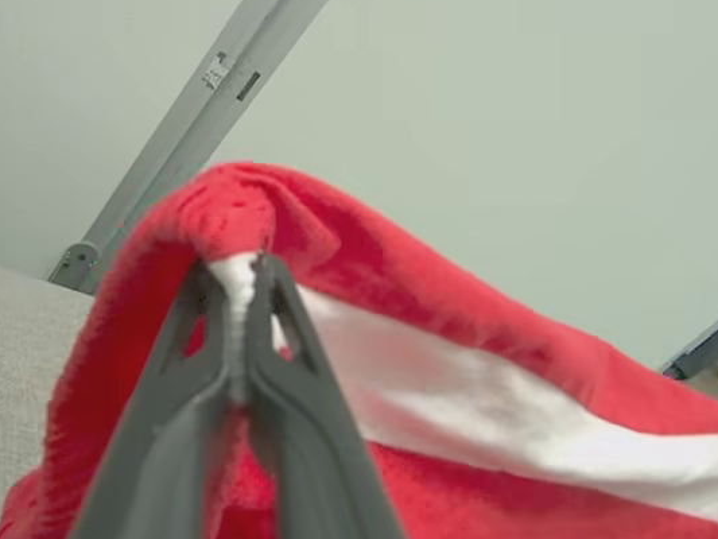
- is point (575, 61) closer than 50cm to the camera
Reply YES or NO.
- NO.
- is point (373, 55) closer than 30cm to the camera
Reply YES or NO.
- NO.
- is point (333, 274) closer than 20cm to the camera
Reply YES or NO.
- YES.
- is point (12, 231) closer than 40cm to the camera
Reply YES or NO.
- NO.
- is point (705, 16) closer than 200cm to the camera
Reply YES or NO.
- YES.
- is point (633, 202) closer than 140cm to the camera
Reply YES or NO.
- YES.
